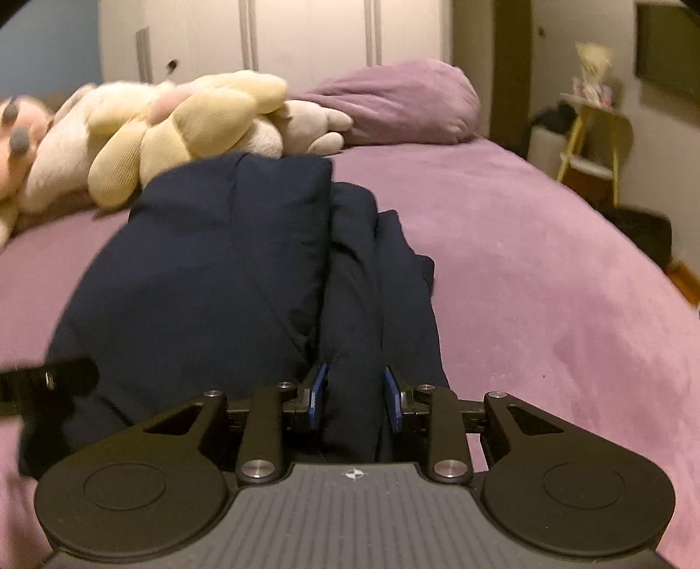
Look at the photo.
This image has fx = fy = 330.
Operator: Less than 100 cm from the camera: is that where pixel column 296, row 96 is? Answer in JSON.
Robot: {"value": true}
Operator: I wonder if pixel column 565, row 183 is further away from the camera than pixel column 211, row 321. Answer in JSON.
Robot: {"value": true}
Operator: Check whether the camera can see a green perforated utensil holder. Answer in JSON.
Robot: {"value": false}
